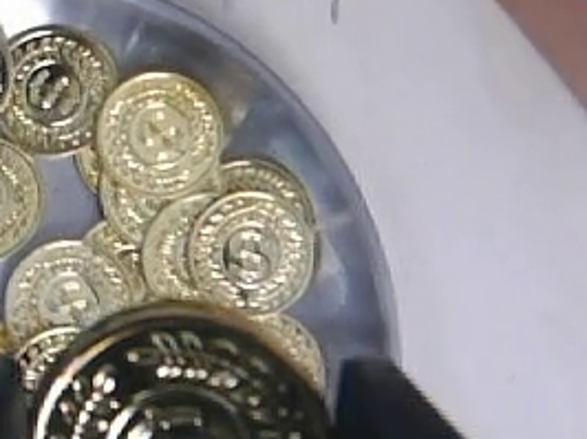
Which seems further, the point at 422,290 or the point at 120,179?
the point at 422,290

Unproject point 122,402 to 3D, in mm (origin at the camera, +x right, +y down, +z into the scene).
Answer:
(-19, 20, 121)

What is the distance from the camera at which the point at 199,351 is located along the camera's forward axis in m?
0.121

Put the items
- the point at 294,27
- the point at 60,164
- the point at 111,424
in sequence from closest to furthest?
the point at 111,424 < the point at 60,164 < the point at 294,27

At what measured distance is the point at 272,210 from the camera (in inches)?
11.57

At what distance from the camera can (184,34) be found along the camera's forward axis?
28.9 centimetres

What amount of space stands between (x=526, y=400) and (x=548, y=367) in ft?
0.039

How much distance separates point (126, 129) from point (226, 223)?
0.037m

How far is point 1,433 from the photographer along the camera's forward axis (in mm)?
100

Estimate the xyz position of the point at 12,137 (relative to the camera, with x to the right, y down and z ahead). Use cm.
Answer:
(-7.3, -2.1, 27.8)

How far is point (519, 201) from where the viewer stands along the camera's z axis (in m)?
0.326

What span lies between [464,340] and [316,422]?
199 mm

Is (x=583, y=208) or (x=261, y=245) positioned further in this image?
(x=583, y=208)

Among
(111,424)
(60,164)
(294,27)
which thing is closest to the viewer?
(111,424)

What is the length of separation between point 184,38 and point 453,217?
0.093 m

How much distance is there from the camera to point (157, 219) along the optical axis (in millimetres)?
286

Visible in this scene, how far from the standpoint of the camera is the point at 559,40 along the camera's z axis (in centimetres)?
31.7

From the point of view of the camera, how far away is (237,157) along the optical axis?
0.294m

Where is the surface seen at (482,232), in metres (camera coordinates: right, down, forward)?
(0.054, 0.003, 0.321)

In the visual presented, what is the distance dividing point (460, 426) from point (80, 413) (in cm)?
20.8

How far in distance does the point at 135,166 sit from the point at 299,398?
0.171m

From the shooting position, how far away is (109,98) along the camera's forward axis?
0.930 ft

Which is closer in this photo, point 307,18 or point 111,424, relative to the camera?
point 111,424
